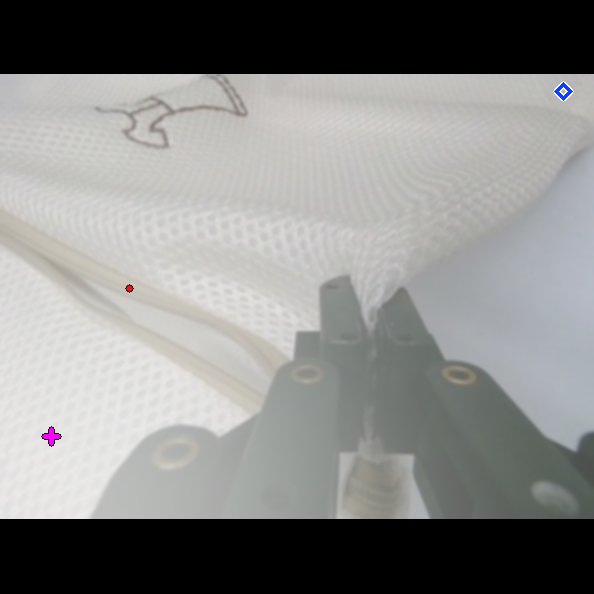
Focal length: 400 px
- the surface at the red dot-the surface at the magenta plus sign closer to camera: the surface at the magenta plus sign
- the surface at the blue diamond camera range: 215 millimeters
